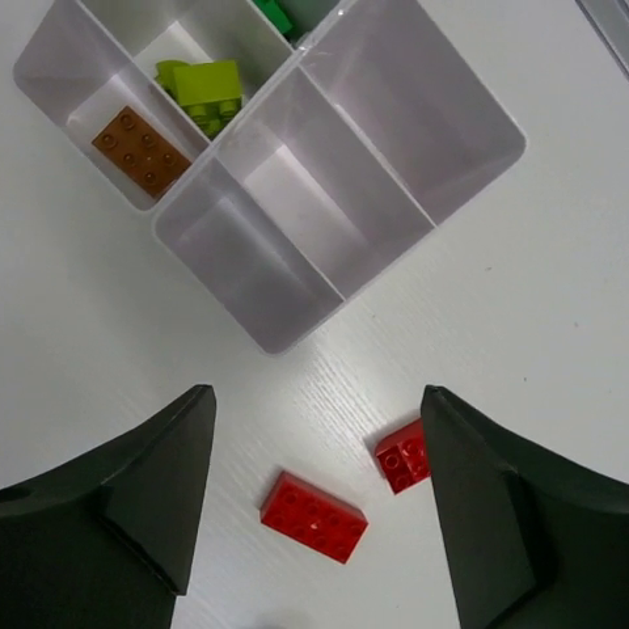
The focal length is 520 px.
Seen in this image, does the white plastic tray at (406, 136) lie right or left of the gripper?
right
Looking at this image, is the white plastic tray at (406, 136) placed to the right or the left of the red studded plastic brick at (302, 511)?
right
In the image, to move the red studded plastic brick at (302, 511) to the white plastic tray at (406, 136), is the direction down or up?
up
